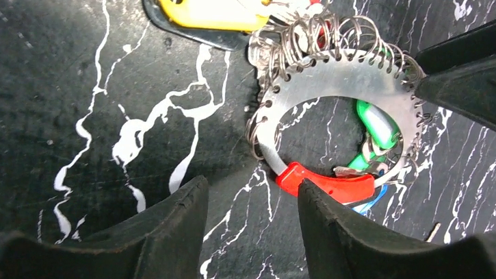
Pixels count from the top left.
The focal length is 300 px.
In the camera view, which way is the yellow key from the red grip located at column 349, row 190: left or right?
left
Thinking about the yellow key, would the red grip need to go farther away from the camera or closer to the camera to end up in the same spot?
closer
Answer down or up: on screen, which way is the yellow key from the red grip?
up
